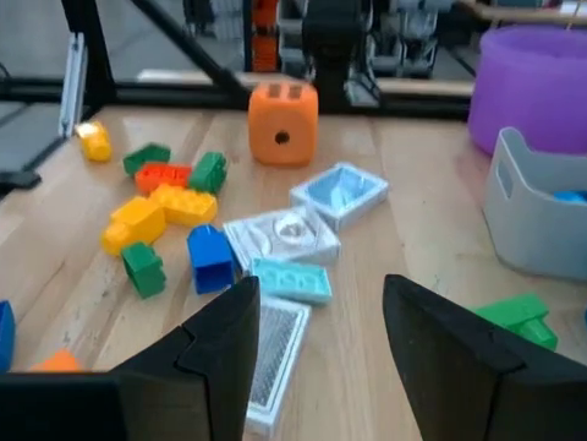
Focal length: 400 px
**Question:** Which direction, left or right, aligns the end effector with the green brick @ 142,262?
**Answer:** left

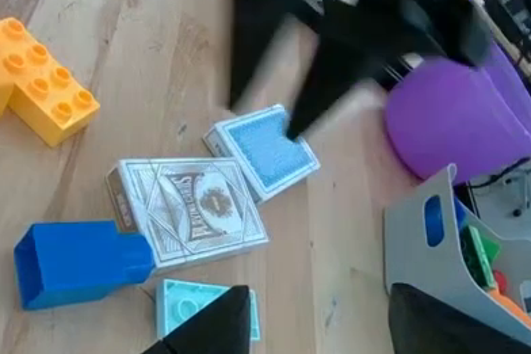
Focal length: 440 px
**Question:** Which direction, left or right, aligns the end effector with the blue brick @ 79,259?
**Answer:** left

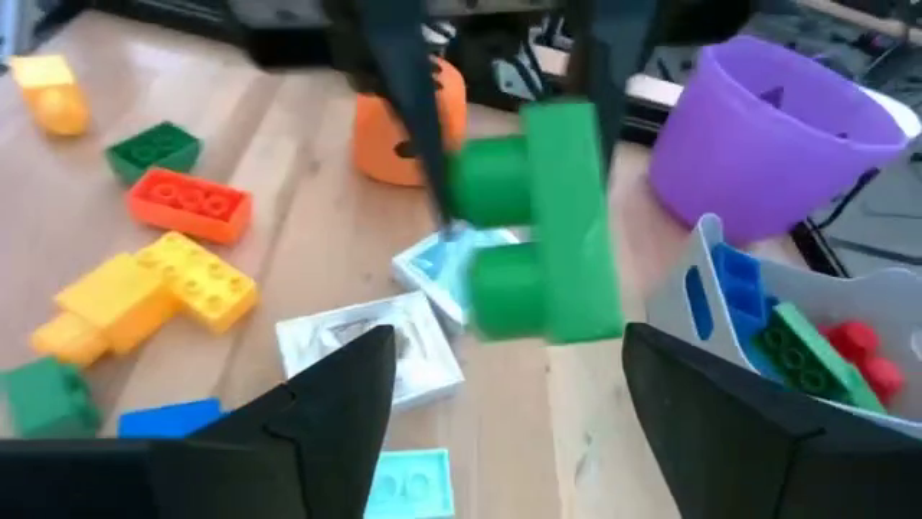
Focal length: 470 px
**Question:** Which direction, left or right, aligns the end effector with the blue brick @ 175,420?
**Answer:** left

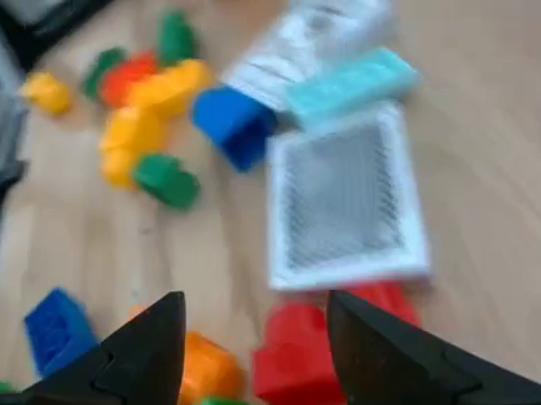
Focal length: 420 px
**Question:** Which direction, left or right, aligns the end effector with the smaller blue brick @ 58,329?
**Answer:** left

